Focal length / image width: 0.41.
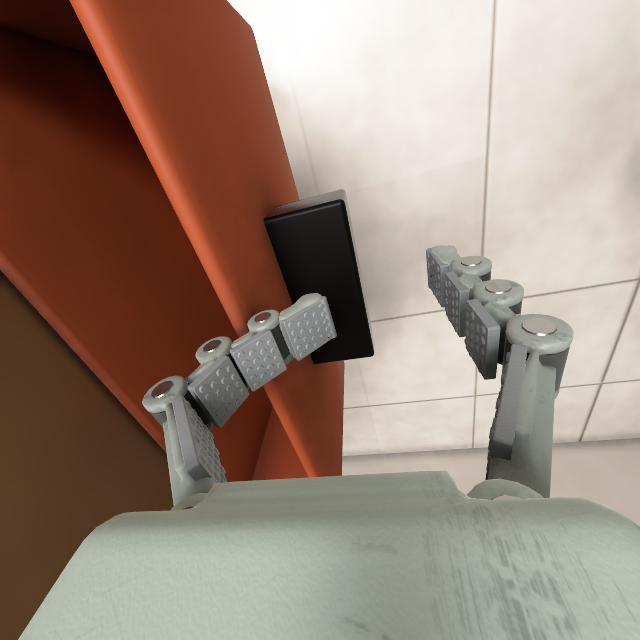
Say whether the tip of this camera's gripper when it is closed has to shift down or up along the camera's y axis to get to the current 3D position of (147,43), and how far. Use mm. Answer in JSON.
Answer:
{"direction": "up", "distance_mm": 77}

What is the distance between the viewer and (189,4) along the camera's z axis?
12.5 cm

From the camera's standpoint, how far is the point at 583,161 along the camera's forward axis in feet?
1.565

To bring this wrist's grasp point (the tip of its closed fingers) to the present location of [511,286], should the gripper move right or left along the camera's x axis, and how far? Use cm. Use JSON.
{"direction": "right", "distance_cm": 5.1}

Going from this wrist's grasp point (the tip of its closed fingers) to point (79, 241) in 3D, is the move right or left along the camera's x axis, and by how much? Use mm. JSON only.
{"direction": "left", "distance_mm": 145}

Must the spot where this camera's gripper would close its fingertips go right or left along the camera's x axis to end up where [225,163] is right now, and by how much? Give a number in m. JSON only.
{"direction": "left", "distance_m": 0.059}

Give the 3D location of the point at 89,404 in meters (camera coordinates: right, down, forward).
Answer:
(-0.124, 0.046, 0.153)

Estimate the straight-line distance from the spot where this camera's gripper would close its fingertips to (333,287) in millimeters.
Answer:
44

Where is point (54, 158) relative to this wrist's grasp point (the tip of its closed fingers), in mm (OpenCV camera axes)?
(-153, -71, 0)

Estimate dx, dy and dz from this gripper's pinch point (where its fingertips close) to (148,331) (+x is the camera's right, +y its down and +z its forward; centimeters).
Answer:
(-12.9, 2.1, 4.1)

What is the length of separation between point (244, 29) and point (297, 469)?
36.2 cm

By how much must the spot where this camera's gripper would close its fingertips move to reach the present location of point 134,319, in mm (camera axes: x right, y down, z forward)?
(-132, 13, 32)

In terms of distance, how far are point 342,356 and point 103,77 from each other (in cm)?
25.1

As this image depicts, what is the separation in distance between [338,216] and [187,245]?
14.8 centimetres

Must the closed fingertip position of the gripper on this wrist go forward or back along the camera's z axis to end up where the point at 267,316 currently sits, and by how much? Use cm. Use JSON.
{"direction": "back", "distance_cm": 2.5}

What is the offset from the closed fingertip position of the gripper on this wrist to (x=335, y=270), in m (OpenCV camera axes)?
(-0.004, -0.019, 0.036)

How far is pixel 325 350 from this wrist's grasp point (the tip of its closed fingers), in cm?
8.3

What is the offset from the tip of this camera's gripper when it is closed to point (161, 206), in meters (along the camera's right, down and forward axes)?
(-0.138, -0.075, 0.073)

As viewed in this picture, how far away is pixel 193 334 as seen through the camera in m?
0.234

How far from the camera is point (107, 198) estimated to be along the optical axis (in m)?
0.175
